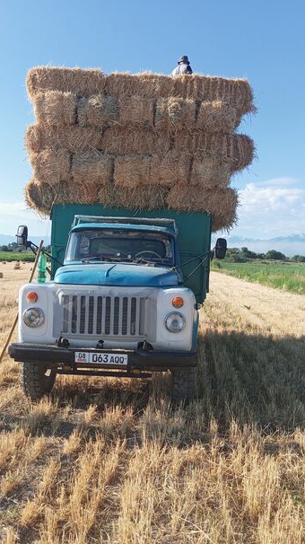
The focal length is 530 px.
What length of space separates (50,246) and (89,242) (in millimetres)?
1182

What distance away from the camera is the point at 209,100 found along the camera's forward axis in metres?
8.98

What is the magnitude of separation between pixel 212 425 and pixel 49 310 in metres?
2.10

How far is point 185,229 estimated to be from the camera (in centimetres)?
849

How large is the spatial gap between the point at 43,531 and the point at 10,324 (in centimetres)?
971

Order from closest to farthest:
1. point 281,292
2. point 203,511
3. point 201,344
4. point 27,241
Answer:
point 203,511 → point 27,241 → point 201,344 → point 281,292

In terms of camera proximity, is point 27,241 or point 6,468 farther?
point 27,241

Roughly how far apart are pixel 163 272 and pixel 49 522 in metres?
3.48

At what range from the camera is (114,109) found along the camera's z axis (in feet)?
28.8

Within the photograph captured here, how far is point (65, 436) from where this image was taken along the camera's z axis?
505cm

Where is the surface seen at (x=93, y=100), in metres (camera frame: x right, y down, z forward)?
(-0.96, -2.81, 8.69)

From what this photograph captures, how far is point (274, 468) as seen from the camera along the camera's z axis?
162 inches

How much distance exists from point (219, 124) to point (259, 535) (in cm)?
682

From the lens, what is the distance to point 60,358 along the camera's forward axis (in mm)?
5573

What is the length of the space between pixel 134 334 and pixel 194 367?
78 centimetres

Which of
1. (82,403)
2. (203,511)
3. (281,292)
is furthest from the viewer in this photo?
(281,292)

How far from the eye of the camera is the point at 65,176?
8.67 meters

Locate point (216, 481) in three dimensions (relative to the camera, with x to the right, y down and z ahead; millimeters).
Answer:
(487, 1591, 4044)

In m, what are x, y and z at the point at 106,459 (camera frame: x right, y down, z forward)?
(-0.38, 1.55, 4.41)

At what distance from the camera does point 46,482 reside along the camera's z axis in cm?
388

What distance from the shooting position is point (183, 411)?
5.75m

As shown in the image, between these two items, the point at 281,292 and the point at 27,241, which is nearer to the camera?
the point at 27,241
